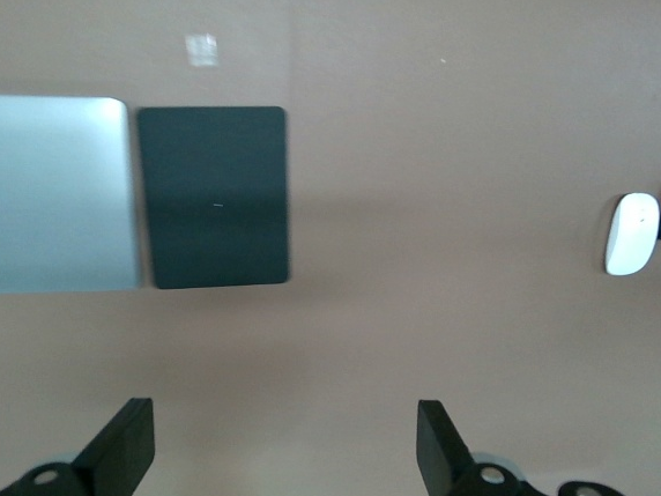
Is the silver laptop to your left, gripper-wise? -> Yes.
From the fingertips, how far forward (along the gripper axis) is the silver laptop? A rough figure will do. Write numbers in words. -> Thirty-two centimetres.
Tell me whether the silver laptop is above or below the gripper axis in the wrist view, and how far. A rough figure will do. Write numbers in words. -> Up nine centimetres.
